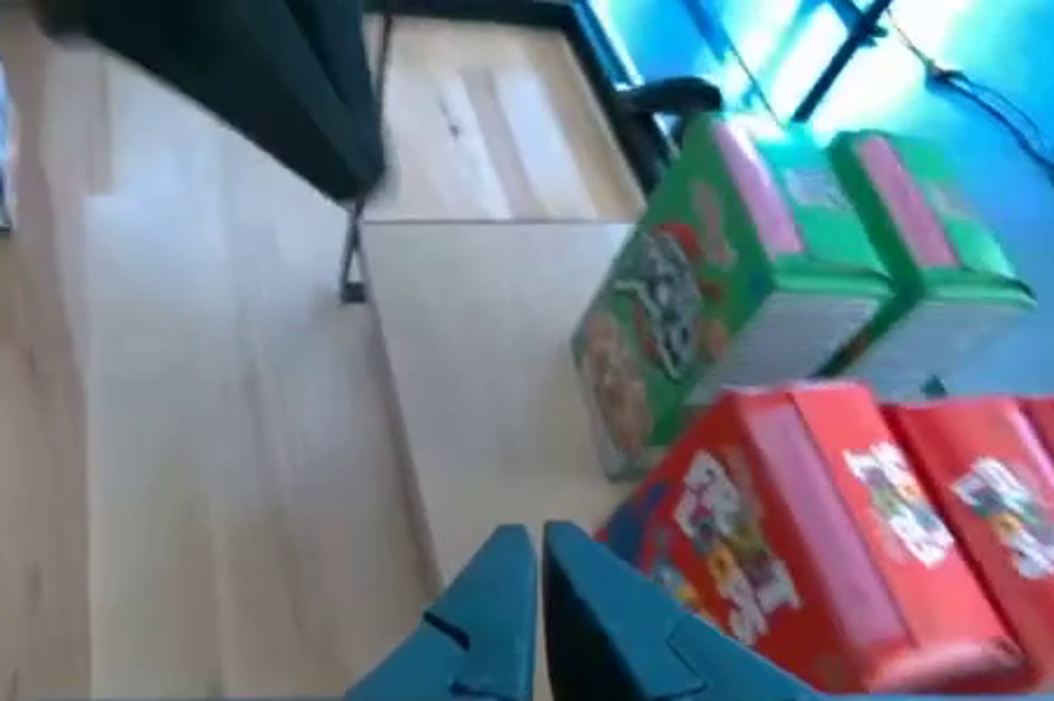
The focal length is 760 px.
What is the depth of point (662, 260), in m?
0.257
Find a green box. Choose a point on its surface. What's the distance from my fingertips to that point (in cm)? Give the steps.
Where the fingertips would meet: pixel (543, 550), depth ≈ 10.9 cm
Green box: pixel (964, 295), depth ≈ 22.5 cm
Forward = object depth - fingertip depth = 22.5 - 10.9 = 11.6 cm
Right of the fingertips ≈ 13.7 cm
Down from the fingertips ≈ -5.6 cm
Total distance = √(forward² + right² + down²) = √(11.6² + 13.7² + (-5.6)²) = 18.8 cm
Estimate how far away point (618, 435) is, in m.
0.294
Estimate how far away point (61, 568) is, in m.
0.276
